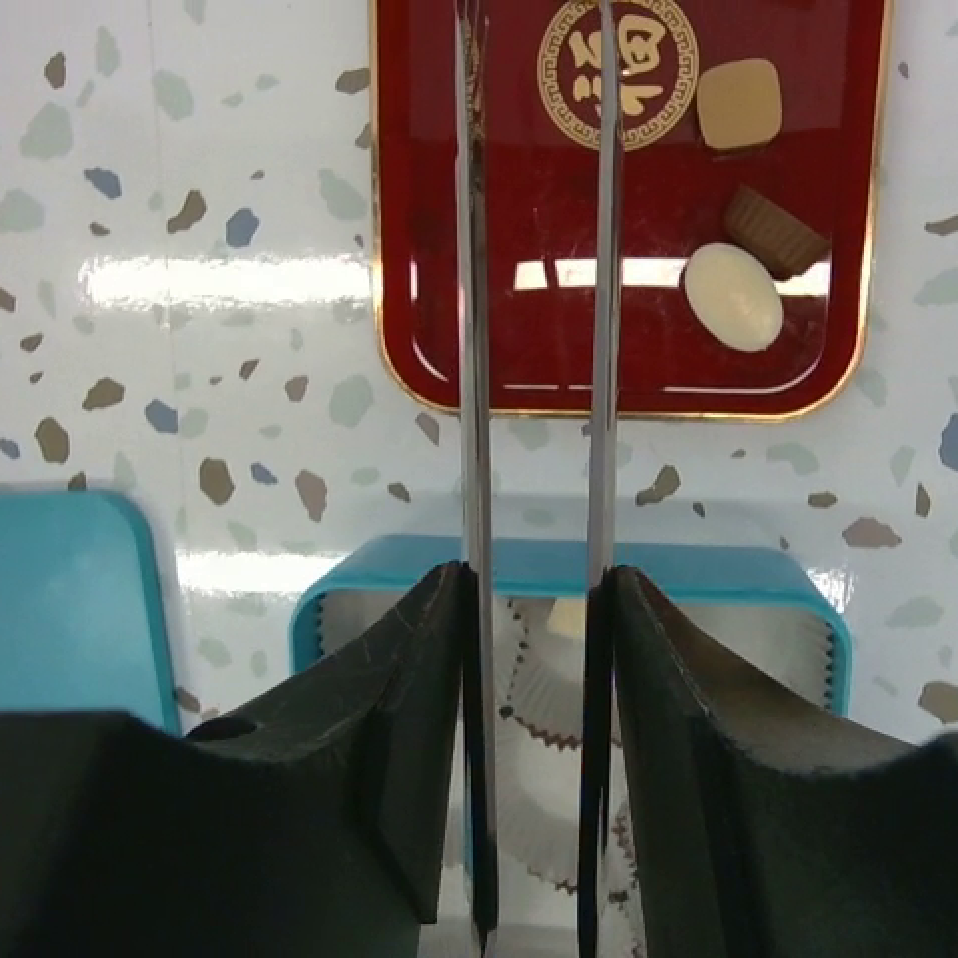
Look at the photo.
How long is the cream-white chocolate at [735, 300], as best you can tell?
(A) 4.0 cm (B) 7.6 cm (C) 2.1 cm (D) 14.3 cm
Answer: A
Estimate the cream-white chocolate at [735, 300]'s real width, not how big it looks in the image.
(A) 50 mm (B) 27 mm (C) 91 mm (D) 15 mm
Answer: B
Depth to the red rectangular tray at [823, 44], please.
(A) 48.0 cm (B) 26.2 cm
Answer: B
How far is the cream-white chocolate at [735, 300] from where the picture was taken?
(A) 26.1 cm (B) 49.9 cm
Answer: A
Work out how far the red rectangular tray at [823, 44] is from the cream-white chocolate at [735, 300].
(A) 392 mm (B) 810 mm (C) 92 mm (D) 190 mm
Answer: C
